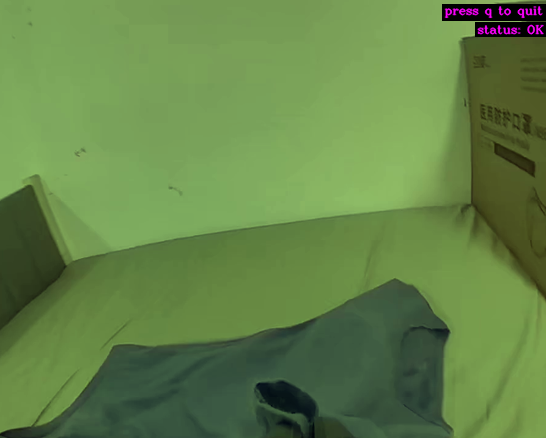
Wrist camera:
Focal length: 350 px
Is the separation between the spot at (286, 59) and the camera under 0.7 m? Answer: no
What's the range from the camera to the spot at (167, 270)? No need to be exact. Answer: 0.94 m
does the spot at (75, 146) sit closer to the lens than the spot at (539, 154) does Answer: no
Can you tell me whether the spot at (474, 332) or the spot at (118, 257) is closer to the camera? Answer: the spot at (474, 332)
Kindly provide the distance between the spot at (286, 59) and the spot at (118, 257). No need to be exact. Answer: 0.85 m
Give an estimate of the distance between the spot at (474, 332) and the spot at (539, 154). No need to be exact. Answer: 0.35 m
